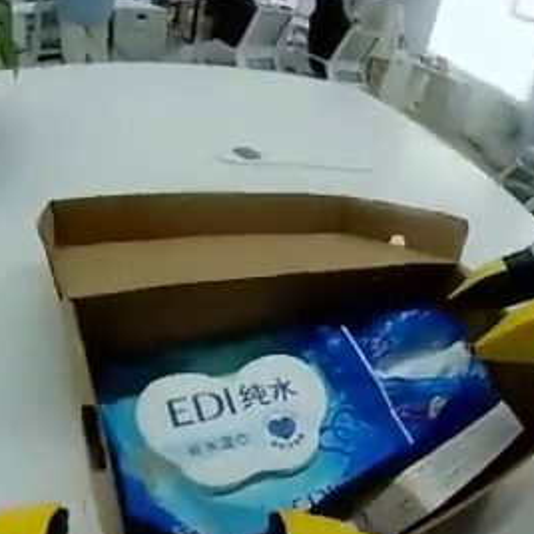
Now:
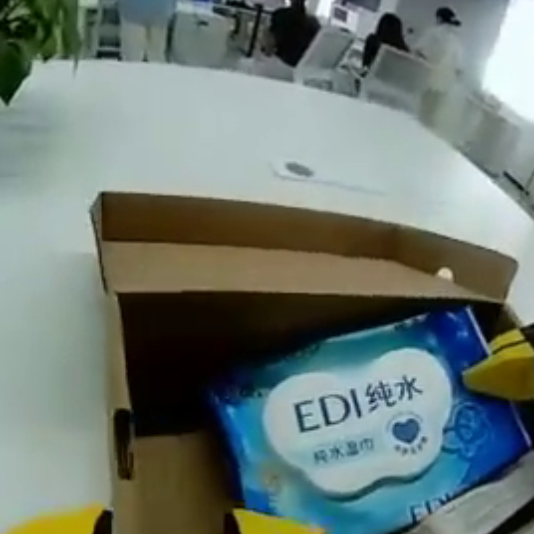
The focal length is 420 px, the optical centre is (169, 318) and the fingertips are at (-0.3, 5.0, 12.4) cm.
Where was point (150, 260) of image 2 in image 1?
[103, 261]
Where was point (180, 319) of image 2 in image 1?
[135, 317]
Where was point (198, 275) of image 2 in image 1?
[151, 272]
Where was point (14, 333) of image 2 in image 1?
out of view
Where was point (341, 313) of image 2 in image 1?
[298, 292]
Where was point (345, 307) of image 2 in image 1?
[301, 286]
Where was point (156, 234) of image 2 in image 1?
[107, 235]
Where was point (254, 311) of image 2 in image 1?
[207, 302]
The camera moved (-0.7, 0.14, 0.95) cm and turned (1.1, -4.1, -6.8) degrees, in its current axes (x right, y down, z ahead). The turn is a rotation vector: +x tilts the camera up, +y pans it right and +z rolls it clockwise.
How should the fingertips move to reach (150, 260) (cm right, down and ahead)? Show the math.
Same point in image 1: (103, 261)
Lens distortion: small
Without the rotation = (103, 261) rotated by (-1.1, 4.1, 6.8) degrees = (140, 264)
Shift in x = 140 - 150 = -10 px
Pixels from centre = 140 - 169 = -29 px
Depth = (focal length * move right - pixels from centre * move ahead) / shift = (420 * (-0.7) - (-29) * 0.95) / (-10) = (-294 - (-27.55)) / (-10) = -266.45 / (-10) = 26.6 cm
Right of the camera = (x - centre x) * depth / focal length = (150 - 169) * 26.6 / 420 = -1.2 cm
Down from the camera = (y - centre y) * depth / focal length = (260 - 318) * 26.6 / 420 = -3.7 cm
From the fingertips = (right, down, depth) - fingertips = (-1.2, -3.7, 26.6) - (-0.3, 5.0, 12.4) = (-0.9, -8.7, 14.2) cm
Between the fingers? no
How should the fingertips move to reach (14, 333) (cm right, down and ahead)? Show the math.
Same point in image 1: out of view, so can't triangulate
Estimated depth: about 28.3 cm
Right of the camera: about -10.9 cm
Down from the camera: about 1.1 cm
From the fingertips = (right, down, depth) - fingertips = (-10.9, 1.1, 28.3) - (-0.3, 5.0, 12.4) = (-10.6, -3.9, 15.9) cm
Between the fingers? no
